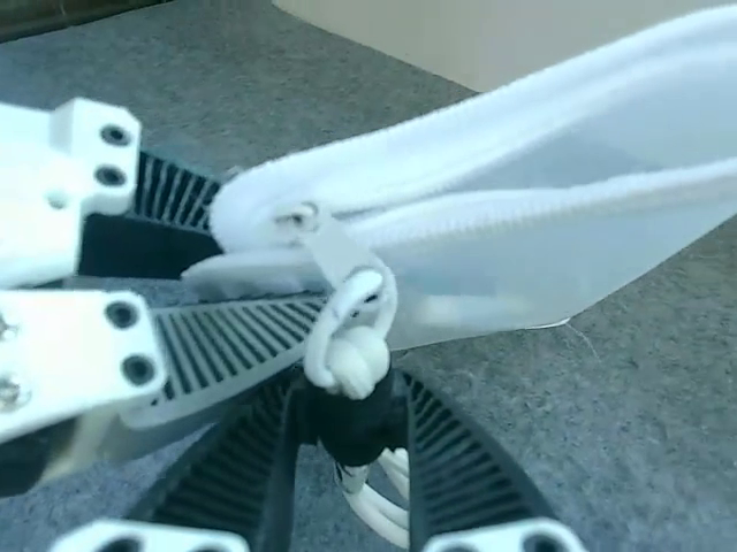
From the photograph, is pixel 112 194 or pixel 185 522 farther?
pixel 112 194

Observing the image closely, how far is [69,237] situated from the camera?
4.17 inches

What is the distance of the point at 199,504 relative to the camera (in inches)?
3.20

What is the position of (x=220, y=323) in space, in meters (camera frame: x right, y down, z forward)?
(-0.037, 0.011, 0.119)

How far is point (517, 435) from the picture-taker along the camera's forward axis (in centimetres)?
25.9

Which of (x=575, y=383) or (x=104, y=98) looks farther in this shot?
(x=104, y=98)

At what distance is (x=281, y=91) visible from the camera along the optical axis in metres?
0.504

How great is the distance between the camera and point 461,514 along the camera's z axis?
81 millimetres

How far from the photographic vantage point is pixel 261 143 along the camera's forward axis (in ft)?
1.435

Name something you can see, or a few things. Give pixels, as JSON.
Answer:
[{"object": "white pull cord", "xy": [351, 352]}]

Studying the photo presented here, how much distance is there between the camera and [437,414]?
0.105m

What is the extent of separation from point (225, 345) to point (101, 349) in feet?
0.093

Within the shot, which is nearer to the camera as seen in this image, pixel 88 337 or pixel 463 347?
pixel 88 337

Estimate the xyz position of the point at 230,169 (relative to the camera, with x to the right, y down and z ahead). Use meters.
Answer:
(-0.119, -0.084, 0.407)

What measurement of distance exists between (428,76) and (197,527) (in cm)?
53.7

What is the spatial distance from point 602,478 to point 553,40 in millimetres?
401

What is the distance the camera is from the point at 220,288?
5.37 inches

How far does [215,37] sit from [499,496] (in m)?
0.616
